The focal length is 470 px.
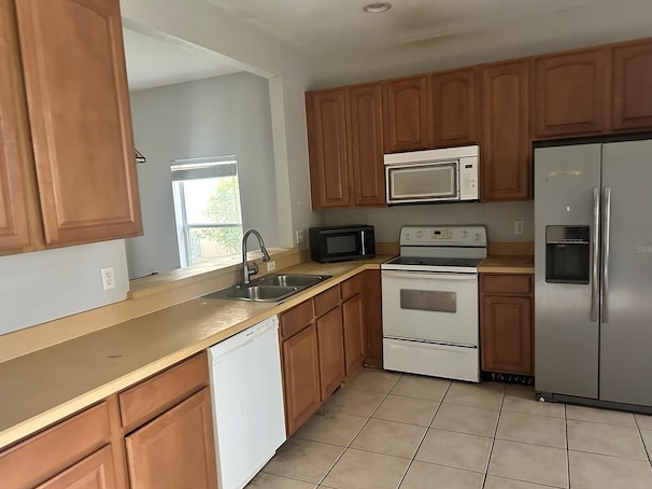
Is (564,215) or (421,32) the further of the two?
(421,32)

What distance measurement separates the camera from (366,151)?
3.78 m

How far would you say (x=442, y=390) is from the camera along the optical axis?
3.31 metres

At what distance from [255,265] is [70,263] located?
1.28 metres

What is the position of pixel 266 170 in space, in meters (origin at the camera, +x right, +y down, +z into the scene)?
(-0.55, -0.68, 4.36)

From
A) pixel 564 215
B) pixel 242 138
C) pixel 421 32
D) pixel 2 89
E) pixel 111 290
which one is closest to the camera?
pixel 2 89

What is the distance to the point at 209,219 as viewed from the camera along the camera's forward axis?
4.74 metres

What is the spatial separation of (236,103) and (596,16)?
2.95 metres

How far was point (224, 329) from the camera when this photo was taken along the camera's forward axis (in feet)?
6.69

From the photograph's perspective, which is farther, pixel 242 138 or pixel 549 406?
pixel 242 138

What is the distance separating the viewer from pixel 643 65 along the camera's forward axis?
291 centimetres

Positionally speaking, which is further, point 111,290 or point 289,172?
point 289,172

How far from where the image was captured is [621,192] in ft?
8.86

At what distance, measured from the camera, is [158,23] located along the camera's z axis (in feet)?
8.12

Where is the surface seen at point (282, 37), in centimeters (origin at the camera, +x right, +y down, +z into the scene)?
(-33, -155, 354)

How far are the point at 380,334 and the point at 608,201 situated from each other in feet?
5.95

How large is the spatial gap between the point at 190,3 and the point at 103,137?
1.30 meters

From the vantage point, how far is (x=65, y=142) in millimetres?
1672

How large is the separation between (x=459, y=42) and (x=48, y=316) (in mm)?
3330

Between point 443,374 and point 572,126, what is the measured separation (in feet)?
6.35

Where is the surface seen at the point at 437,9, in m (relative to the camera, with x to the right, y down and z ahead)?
(0.74, -1.57, 3.15)

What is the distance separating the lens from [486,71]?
3.32 m

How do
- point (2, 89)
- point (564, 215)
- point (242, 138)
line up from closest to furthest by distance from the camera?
point (2, 89) < point (564, 215) < point (242, 138)
